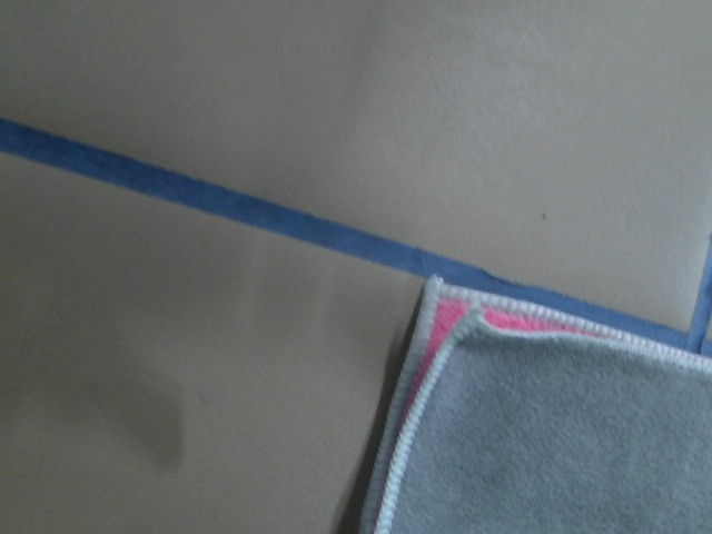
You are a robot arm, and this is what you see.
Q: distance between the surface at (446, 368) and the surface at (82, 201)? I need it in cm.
That's roughly 13.7 centimetres.
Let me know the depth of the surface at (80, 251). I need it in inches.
Somewhere near 6.6 inches.
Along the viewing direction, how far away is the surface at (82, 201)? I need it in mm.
I'd say 167 millimetres.
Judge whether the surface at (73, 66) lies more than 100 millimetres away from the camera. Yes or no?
yes
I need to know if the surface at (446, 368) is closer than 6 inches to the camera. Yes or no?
no
